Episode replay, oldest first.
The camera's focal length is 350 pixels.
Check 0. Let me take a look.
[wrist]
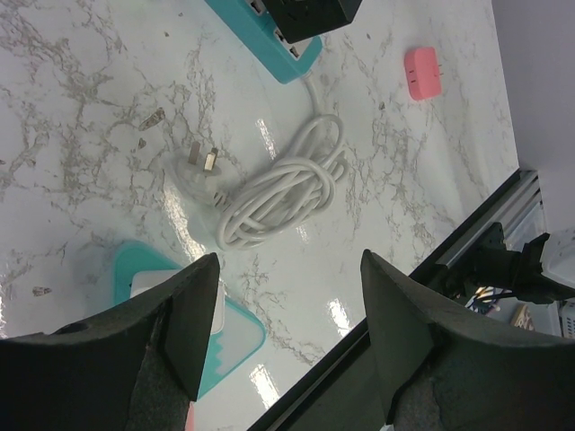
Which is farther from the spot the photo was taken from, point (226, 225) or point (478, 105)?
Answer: Point (478, 105) is more distant.
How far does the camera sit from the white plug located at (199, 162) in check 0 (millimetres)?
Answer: I'd say 301 mm.
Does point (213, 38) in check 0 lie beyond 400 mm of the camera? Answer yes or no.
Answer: No.
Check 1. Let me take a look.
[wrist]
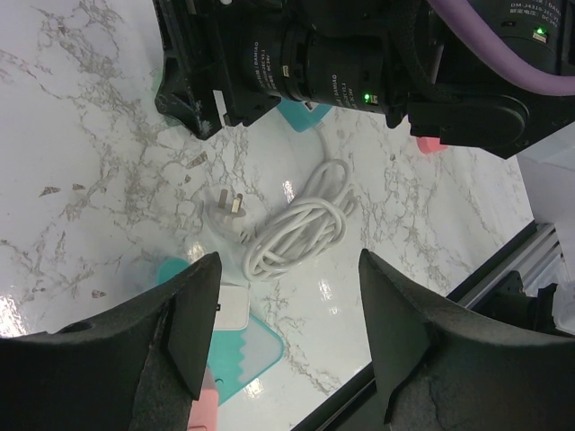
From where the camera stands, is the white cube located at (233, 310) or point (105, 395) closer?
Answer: Point (105, 395), I think.
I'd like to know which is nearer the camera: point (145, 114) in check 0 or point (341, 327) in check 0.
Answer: Looks like point (145, 114) in check 0.
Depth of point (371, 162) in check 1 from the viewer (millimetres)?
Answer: Its depth is about 476 mm.
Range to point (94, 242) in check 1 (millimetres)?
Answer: Estimated at 292 mm.
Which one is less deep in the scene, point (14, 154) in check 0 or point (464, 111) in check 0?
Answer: Point (14, 154) in check 0 is nearer.
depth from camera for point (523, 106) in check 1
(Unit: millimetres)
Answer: Estimated at 158 mm.
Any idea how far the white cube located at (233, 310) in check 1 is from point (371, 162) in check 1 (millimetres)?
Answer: Looks like 304 mm.
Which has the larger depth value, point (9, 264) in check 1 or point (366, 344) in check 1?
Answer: Point (366, 344) in check 1 is deeper.
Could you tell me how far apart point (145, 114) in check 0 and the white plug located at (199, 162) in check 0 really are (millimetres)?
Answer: Somewhere around 56 mm.
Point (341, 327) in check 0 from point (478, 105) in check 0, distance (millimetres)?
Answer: About 441 mm, straight-line.
